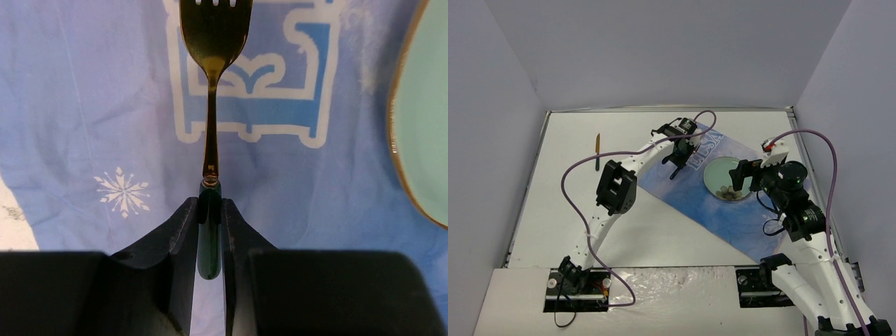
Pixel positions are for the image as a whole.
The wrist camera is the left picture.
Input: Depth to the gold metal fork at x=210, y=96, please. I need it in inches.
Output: 4.5
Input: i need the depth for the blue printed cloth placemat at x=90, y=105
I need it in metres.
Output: 0.135
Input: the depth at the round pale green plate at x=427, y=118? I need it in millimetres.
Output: 138
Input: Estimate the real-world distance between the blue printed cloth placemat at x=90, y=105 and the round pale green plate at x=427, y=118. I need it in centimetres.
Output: 17.0
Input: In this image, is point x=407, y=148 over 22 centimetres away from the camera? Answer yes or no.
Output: no
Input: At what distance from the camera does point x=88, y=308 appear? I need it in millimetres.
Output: 30
